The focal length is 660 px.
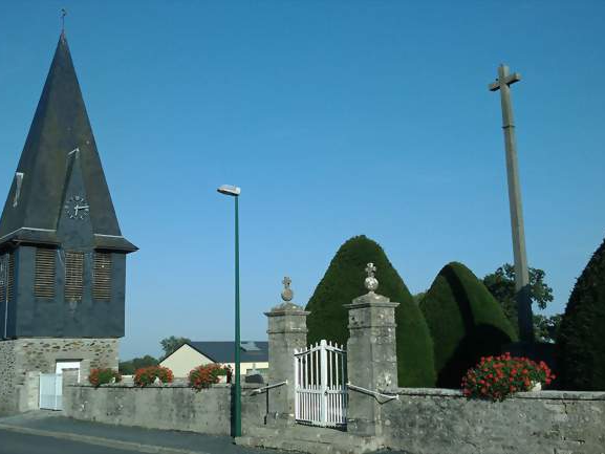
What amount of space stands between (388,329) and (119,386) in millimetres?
11386

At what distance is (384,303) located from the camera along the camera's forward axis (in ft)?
44.3

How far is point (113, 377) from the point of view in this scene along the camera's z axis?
72.5 feet

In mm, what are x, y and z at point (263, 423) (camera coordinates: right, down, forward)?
(-931, 4709, 15828)

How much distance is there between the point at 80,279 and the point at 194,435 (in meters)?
15.2

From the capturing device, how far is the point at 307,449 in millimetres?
13282

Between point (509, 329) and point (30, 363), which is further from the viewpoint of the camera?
point (30, 363)

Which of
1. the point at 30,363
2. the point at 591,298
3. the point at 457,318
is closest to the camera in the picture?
the point at 591,298

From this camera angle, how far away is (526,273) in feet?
45.0

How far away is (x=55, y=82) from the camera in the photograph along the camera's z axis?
32209 mm

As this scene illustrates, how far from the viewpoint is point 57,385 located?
86.0ft

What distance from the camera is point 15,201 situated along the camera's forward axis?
31351mm

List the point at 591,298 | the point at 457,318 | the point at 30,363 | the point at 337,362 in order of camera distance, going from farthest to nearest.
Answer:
the point at 30,363, the point at 457,318, the point at 337,362, the point at 591,298

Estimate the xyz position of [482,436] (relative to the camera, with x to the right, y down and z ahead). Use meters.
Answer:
(3.02, 3.51, 11.07)

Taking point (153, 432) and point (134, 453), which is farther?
point (153, 432)

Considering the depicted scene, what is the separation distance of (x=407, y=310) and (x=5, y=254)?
71.8 feet

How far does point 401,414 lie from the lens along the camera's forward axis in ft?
41.4

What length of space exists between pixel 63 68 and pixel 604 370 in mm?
30095

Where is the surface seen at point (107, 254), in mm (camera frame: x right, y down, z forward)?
(-9239, 1294, 31171)

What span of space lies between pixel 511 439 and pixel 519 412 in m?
0.48

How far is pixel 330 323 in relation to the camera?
16.7 meters

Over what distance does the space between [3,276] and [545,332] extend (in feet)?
114

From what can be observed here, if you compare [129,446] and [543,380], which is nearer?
[543,380]
